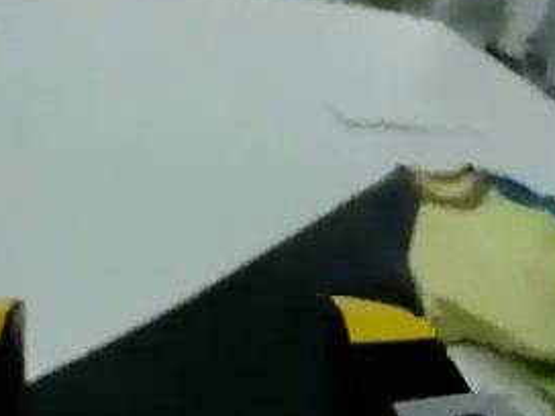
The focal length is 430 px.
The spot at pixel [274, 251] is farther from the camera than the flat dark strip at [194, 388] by 9.5cm.
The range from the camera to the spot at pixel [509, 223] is 41.5cm.
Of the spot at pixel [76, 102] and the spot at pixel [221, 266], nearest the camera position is the spot at pixel [221, 266].
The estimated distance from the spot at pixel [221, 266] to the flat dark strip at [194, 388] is 9.2cm.
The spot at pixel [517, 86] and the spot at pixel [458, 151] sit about 54.0cm from each other.
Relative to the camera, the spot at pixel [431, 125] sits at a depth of 56.4cm.
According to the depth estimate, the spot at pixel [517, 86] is 89.2cm from the camera.
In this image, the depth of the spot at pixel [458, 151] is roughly 52.4cm.
